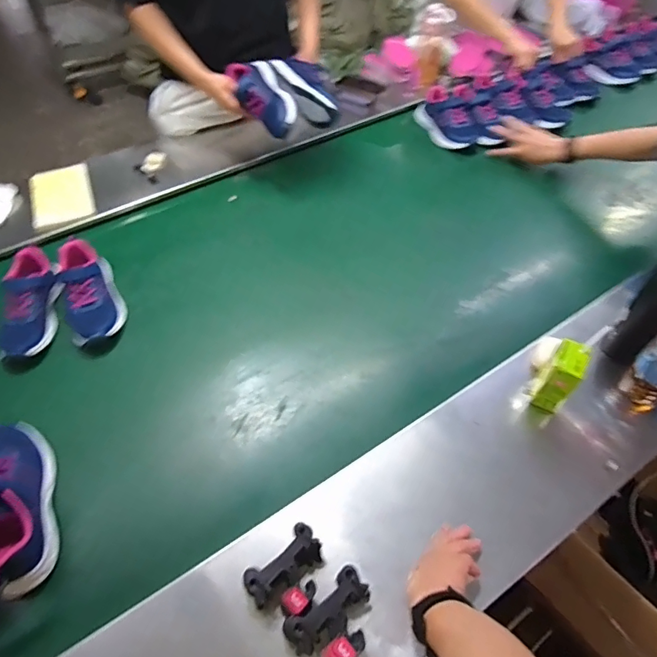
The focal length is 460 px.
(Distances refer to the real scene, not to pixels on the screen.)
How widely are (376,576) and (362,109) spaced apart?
120.9 cm

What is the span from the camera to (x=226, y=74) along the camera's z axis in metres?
1.047

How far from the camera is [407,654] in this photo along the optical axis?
55.9 centimetres

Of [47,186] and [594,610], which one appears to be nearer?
[594,610]

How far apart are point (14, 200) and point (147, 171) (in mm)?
310

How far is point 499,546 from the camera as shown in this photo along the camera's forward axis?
25.05 inches

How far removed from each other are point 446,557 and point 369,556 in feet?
0.353

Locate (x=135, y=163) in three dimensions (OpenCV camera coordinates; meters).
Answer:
(-0.490, -0.418, 1.134)

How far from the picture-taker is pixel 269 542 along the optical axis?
0.626 m

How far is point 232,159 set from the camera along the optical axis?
4.152ft

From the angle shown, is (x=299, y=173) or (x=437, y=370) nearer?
(x=437, y=370)

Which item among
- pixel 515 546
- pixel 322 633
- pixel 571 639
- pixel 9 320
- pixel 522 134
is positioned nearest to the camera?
pixel 322 633

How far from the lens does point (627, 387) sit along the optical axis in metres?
0.788

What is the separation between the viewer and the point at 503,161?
130.1 centimetres

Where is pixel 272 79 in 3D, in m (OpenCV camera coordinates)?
(-0.132, -0.580, 1.060)

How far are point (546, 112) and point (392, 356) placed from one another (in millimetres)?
890

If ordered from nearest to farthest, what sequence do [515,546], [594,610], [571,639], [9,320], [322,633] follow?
[322,633]
[515,546]
[9,320]
[594,610]
[571,639]

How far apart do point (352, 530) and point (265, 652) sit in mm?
179

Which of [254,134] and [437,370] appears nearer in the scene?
[437,370]

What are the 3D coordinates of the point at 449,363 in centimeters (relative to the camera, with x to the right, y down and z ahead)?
(22.8, 6.6, 90.0)

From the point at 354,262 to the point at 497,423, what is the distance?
0.471 meters

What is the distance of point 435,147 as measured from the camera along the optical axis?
4.160 feet

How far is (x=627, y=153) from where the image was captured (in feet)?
3.530
